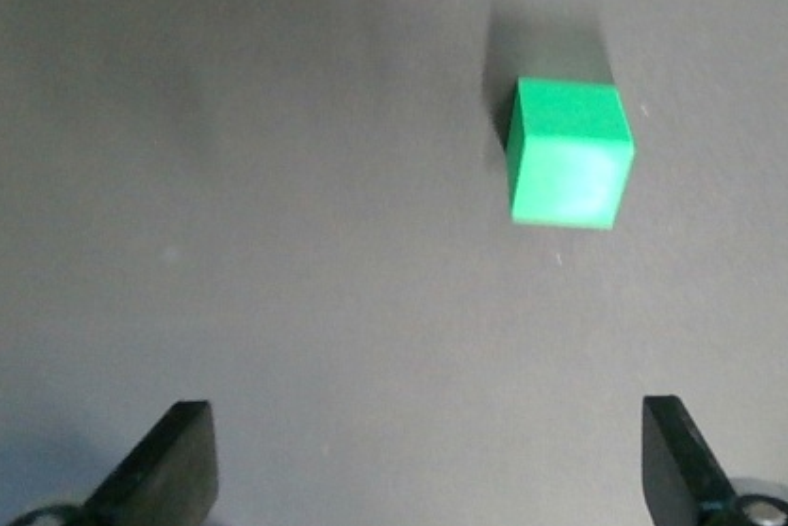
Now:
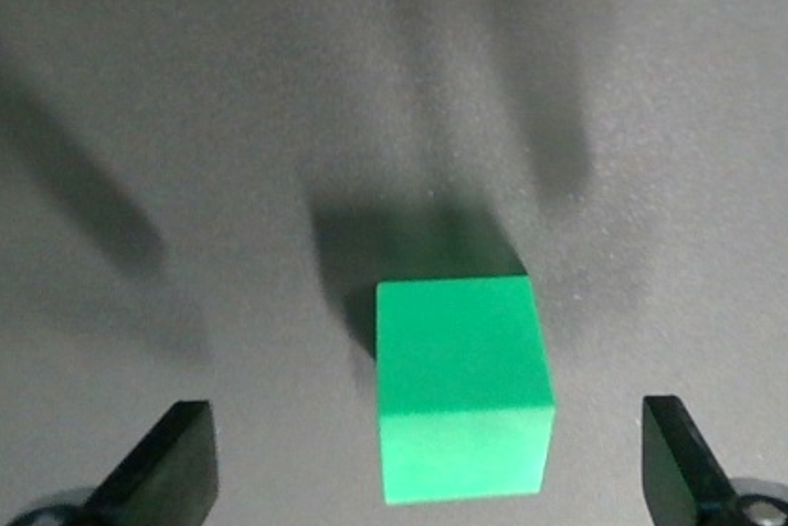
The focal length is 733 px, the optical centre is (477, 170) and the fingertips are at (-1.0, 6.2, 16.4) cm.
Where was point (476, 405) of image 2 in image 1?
[586, 135]
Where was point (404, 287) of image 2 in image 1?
[536, 82]
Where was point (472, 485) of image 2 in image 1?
[571, 211]
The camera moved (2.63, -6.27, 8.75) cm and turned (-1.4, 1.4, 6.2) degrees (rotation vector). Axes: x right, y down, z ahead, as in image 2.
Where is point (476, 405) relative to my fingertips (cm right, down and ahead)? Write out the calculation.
Same point in image 1: (586, 135)
Lens distortion: small
With the camera's turn undone = (586, 135) rotated by (1.4, -1.4, -6.2) degrees = (563, 107)
Disparity in y = 107 − 405 = -298 px
Pixels from centre = 107 − 170 = -63 px
Depth = (focal length × move down − pixels from centre × move ahead) ÷ disparity = (733 × (-6.27) − (-63) × 8.75) ÷ (-298) = (-4595.91 − (-551.25)) ÷ (-298) = -4044.66 ÷ (-298) = 13.6 cm
Right of the camera = (x − centre x) × depth ÷ focal length = (476 − 477) × 13.6 ÷ 733 = 0.0 cm
Down from the camera = (y − centre y) × depth ÷ focal length = (405 − 170) × 13.6 ÷ 733 = 4.4 cm
From the fingertips = (right, down, depth) − fingertips = (0.0, 4.4, 13.6) − (-1.0, 6.2, 16.4) = (1.0, -1.8, -2.8) cm
If I closed now, would that point be between the fingertips? no
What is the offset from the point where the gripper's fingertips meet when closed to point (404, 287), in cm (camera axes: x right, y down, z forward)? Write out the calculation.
Same point in image 1: (536, 82)
Lens distortion: small
With the camera's turn undone = (536, 82) rotated by (1.4, -1.4, -6.2) degrees = (507, 59)
Disparity in y = 59 − 287 = -228 px
Pixels from centre = 59 − 170 = -111 px
Depth = (focal length × move down − pixels from centre × move ahead) ÷ disparity = (733 × (-6.27) − (-111) × 8.75) ÷ (-228) = (-4595.91 − (-971.25)) ÷ (-228) = -3624.66 ÷ (-228) = 15.9 cm
Right of the camera = (x − centre x) × depth ÷ focal length = (404 − 477) × 15.9 ÷ 733 = -1.6 cm
Down from the camera = (y − centre y) × depth ÷ focal length = (287 − 170) × 15.9 ÷ 733 = 2.5 cm
From the fingertips = (right, down, depth) − fingertips = (-1.6, 2.5, 15.9) − (-1.0, 6.2, 16.4) = (-0.6, -3.7, -0.5) cm
If I closed now, would that point be between the fingertips? no
